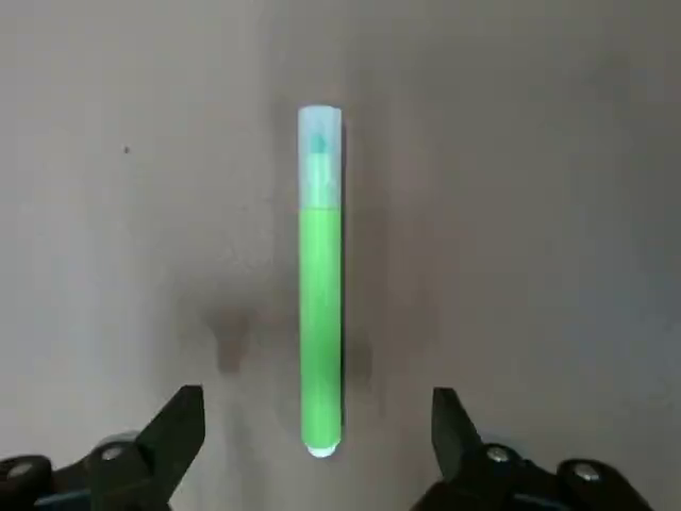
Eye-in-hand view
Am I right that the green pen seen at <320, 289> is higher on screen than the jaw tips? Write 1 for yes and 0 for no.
1
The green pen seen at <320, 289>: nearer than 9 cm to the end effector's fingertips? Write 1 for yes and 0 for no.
1
